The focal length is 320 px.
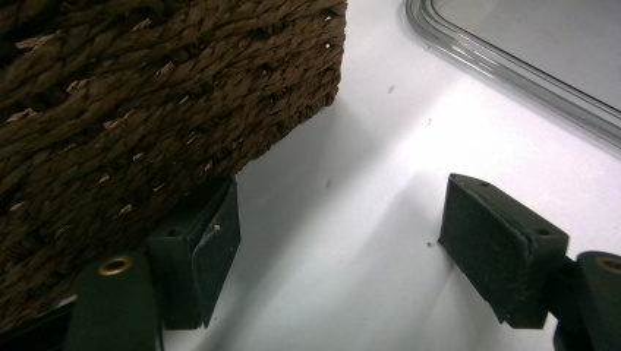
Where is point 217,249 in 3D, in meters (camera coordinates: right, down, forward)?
(-0.022, 0.018, 0.076)

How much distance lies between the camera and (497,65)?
141 mm

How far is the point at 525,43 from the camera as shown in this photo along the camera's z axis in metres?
0.149

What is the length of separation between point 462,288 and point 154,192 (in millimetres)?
95

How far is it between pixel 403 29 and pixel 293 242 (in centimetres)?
11.8

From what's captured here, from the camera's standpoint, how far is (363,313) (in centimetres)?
9.2

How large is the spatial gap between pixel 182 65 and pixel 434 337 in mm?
97

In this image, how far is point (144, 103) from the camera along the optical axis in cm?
7.3

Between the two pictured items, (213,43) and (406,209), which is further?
(406,209)

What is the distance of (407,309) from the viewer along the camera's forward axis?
0.304 ft

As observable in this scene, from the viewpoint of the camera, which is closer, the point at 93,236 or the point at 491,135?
the point at 93,236

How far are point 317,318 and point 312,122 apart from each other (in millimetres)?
72

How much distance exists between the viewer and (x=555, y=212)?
107 millimetres

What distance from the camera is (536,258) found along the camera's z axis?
59 mm

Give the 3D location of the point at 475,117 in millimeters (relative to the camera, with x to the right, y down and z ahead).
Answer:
(62, -22, 120)

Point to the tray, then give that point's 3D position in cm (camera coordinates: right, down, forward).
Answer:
(511, 72), at (8.8, -4.5, 13.8)

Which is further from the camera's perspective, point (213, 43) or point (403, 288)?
point (403, 288)

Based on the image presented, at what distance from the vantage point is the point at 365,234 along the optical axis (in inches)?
4.10
